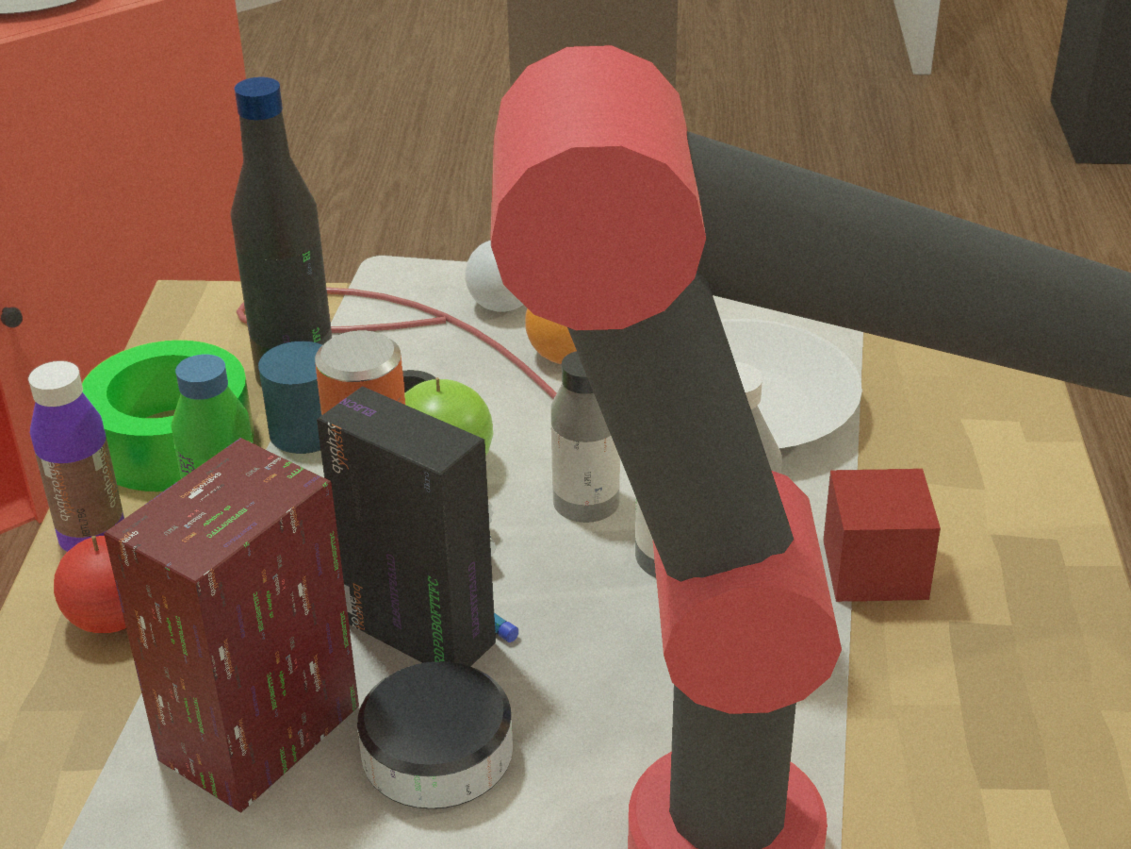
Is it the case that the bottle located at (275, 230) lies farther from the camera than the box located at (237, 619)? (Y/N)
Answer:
Y
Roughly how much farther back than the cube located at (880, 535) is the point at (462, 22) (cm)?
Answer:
The range offset of the point at (462, 22) beyond the cube located at (880, 535) is 277.6 cm.
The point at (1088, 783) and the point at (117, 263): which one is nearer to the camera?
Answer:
From the camera's viewpoint, the closer of the point at (1088, 783) and the point at (117, 263) is the point at (1088, 783).
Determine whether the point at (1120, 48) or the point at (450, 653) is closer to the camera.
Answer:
The nearer to the camera, of the point at (1120, 48) and the point at (450, 653), is the point at (450, 653).
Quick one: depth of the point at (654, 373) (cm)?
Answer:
The depth of the point at (654, 373) is 65.2 cm.
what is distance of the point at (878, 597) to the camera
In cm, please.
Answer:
The range from the camera to the point at (878, 597) is 102.7 cm.
